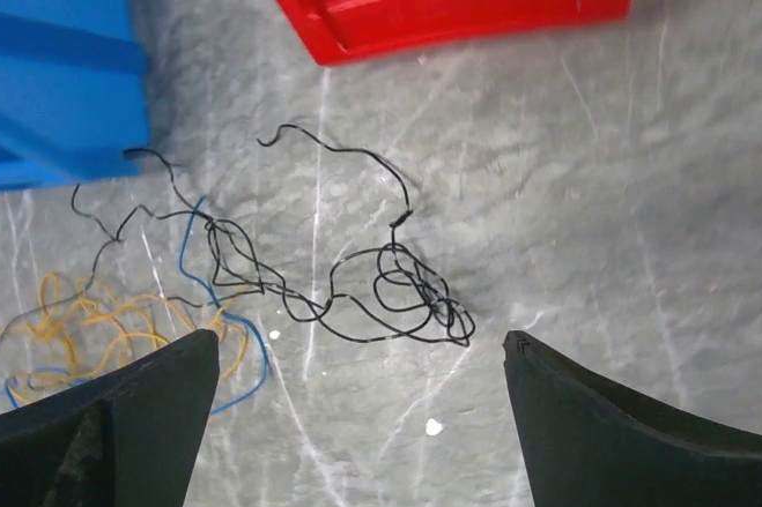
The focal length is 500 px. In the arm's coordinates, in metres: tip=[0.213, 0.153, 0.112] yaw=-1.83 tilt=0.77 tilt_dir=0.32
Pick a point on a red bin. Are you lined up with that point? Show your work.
Red bin: pixel (349, 29)
Spot straight below the gripper: (468, 268)
Offset right in the image ≈ -0.038 m
Offset up in the image ≈ 0.099 m
Image right, in the arm's axes = (cos(yaw), sin(yaw)) = (cos(-1.83), sin(-1.83)) = (-0.256, -0.967)
Image up, in the arm's axes = (-sin(yaw), cos(yaw)) = (0.967, -0.256)
Move = offset right × image right + offset up × image up = -0.038 × (-0.256, -0.967) + 0.099 × (0.967, -0.256) = (0.105, 0.011) m
Goal = tip + move = (0.213, 0.153) + (0.105, 0.011) = (0.318, 0.164) m
Distance to move = √(0.105² + 0.011²) = 0.106 m
Lined up (within 0.02 m)? 0.106 ≥ 0.02, so no
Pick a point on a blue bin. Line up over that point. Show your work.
Blue bin: pixel (13, 95)
Spot straight below the gripper: (468, 268)
Offset right in the image ≈ -0.188 m
Offset up in the image ≈ 0.078 m
Image right, in the arm's axes = (cos(yaw), sin(yaw)) = (cos(-1.83), sin(-1.83)) = (-0.256, -0.967)
Image up, in the arm's axes = (-sin(yaw), cos(yaw)) = (0.967, -0.256)
Move = offset right × image right + offset up × image up = -0.188 × (-0.256, -0.967) + 0.078 × (0.967, -0.256) = (0.124, 0.162) m
Goal = tip + move = (0.213, 0.153) + (0.124, 0.162) = (0.337, 0.315) m
Distance to move = √(0.124² + 0.162²) = 0.204 m
Lined up before moving (within 0.02 m)? 0.204 ≥ 0.02, so no
